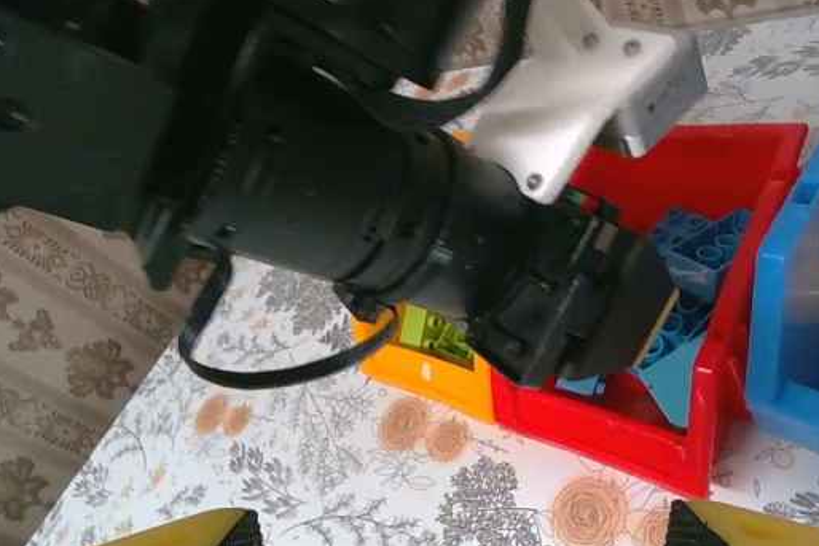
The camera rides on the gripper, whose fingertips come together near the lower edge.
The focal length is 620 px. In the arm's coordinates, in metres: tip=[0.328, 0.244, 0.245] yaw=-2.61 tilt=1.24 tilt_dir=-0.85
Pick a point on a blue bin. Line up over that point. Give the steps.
Blue bin: at (811, 314)
Going straight down, the gripper lands: below the image
Gap right in the image ≈ 0.078 m
Gap up in the image ≈ 0.131 m
Image right, in the arm's axes = (cos(yaw), sin(yaw)) = (cos(-2.61), sin(-2.61)) = (-0.862, -0.507)
Image up, in the arm's axes = (-sin(yaw), cos(yaw)) = (0.507, -0.862)
Move = gap right · image right + gap up · image up = 0.078 · (-0.862, -0.507) + 0.131 · (0.507, -0.862) = (-0.001, -0.152) m
Goal = tip + move = (0.328, 0.244) + (-0.001, -0.152) = (0.327, 0.092) m
Length of the move = √((-0.001)² + (-0.152)²) = 0.152 m
Already lined up (within 0.02 m)? 0.152 ≥ 0.02, so no
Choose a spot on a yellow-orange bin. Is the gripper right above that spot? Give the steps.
Yellow-orange bin: at (437, 381)
Going straight down, the gripper lands: below the image
Gap right in the image ≈ -0.118 m
Gap up in the image ≈ 0.186 m
Image right, in the arm's axes = (cos(yaw), sin(yaw)) = (cos(-2.61), sin(-2.61)) = (-0.862, -0.507)
Image up, in the arm's axes = (-sin(yaw), cos(yaw)) = (0.507, -0.862)
Move = gap right · image right + gap up · image up = -0.118 · (-0.862, -0.507) + 0.186 · (0.507, -0.862) = (0.196, -0.101) m
Goal = tip + move = (0.328, 0.244) + (0.196, -0.101) = (0.524, 0.143) m
Length of the move = √(0.196² + (-0.101)²) = 0.220 m
Lined up (within 0.02 m)? 0.220 ≥ 0.02, so no
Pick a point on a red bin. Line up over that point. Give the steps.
Red bin: at (644, 432)
Going straight down, the gripper lands: below the image
Gap right in the image ≈ -0.004 m
Gap up in the image ≈ 0.111 m
Image right, in the arm's axes = (cos(yaw), sin(yaw)) = (cos(-2.61), sin(-2.61)) = (-0.862, -0.507)
Image up, in the arm's axes = (-sin(yaw), cos(yaw)) = (0.507, -0.862)
Move = gap right · image right + gap up · image up = -0.004 · (-0.862, -0.507) + 0.111 · (0.507, -0.862) = (0.060, -0.094) m
Goal = tip + move = (0.328, 0.244) + (0.060, -0.094) = (0.388, 0.150) m
Length of the move = √(0.060² + (-0.094)²) = 0.112 m
Already lined up (within 0.02 m)? 0.112 ≥ 0.02, so no
